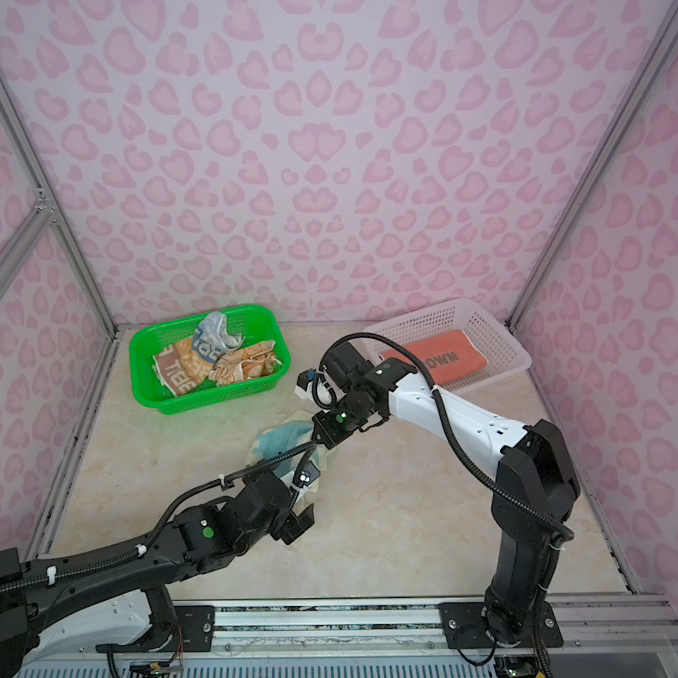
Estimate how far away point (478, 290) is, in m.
1.183
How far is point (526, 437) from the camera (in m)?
0.509
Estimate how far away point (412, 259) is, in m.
1.106
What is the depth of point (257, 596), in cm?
78.7
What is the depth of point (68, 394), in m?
1.065
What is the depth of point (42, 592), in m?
0.435
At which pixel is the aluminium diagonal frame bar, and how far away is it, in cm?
(35, 228), 87.2 cm
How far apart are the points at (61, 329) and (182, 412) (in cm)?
36.4
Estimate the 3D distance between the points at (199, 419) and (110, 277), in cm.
46.2
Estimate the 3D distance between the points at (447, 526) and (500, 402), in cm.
36.2
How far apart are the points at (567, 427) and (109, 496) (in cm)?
109.7
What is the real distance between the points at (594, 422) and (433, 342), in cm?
40.5
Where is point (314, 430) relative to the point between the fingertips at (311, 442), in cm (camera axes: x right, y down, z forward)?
0.1, -4.1, -10.3
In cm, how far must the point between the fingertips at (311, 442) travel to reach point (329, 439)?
12.0
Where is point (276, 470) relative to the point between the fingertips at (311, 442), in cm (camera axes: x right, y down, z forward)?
-6.8, 2.7, -11.9
